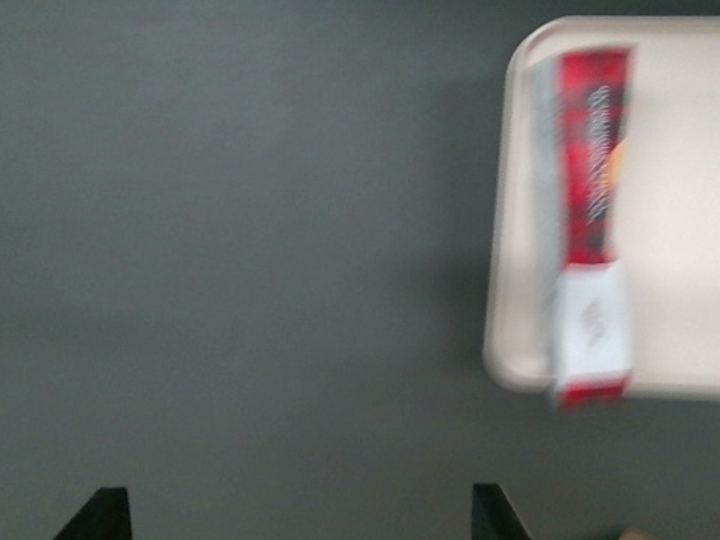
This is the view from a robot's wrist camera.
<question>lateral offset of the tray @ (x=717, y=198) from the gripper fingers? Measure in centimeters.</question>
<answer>Right by 28.5 centimeters.</answer>
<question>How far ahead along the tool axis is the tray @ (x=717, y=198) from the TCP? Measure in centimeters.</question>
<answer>27.1 centimeters.</answer>
